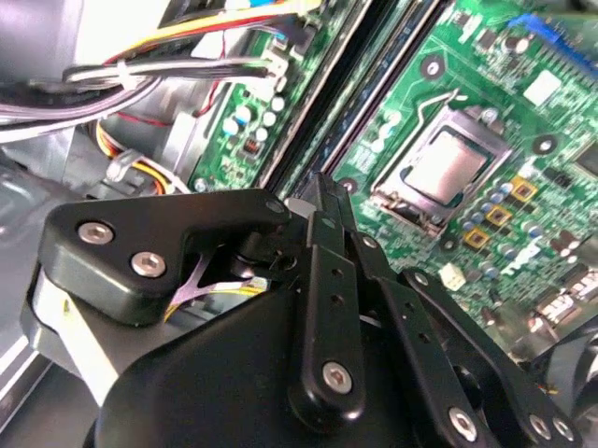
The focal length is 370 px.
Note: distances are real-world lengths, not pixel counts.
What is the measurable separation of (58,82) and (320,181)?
107mm

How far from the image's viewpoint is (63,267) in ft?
0.23

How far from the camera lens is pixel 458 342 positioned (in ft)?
0.34

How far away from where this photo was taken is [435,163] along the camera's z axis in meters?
0.20

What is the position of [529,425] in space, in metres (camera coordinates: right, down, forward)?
(0.051, 0.045, 0.080)

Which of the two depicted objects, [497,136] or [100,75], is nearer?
[100,75]

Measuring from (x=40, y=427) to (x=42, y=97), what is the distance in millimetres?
157

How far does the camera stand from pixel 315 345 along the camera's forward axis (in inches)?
2.72

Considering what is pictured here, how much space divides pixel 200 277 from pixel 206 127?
0.419 feet

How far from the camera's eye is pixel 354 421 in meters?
0.06

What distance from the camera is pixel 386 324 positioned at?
93mm

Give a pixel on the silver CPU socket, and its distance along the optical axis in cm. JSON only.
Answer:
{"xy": [448, 168], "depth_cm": 19.8}

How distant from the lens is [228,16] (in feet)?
0.42

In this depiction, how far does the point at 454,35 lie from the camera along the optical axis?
0.17 m

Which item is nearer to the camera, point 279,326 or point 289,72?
point 279,326

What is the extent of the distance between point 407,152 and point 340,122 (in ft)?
0.13

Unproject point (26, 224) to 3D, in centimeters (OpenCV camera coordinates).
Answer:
(-10.9, 0.1, 14.7)

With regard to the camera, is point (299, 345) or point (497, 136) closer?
point (299, 345)
